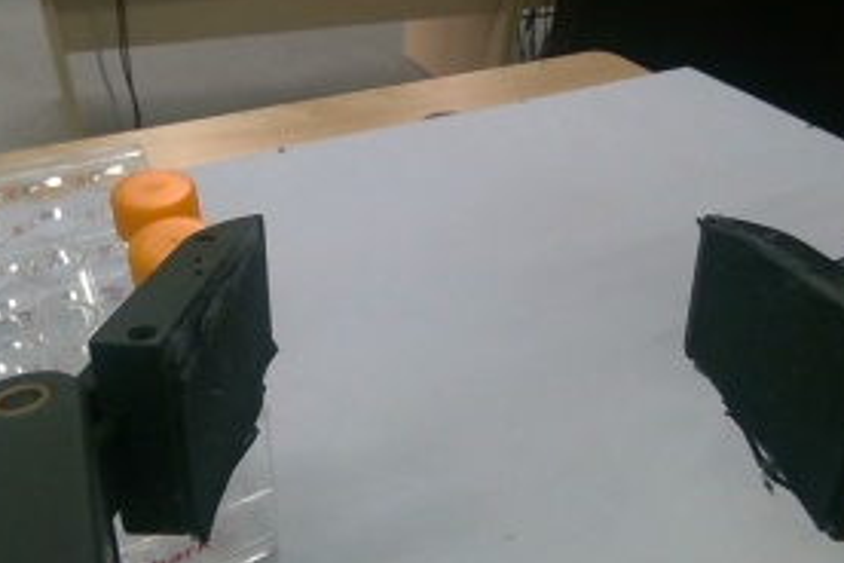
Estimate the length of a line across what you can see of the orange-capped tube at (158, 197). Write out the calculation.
Actual span: about 2.0 cm
Edge pixels: (113, 212), (195, 185)
Span in the image = sqrt((195 - 113)^2 + (212 - 185)^2) = 86 px
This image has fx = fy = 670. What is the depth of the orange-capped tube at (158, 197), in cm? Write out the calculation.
Depth = focal length * actual span / span in the image = 670 * 2.0 / 86 = 15.6 cm
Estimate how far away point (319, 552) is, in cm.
22.0
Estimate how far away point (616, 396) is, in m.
0.285
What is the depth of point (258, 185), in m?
0.396
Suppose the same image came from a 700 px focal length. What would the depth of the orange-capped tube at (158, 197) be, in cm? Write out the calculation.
Depth = focal length * actual span / span in the image = 700 * 2.0 / 86 = 16.3 cm
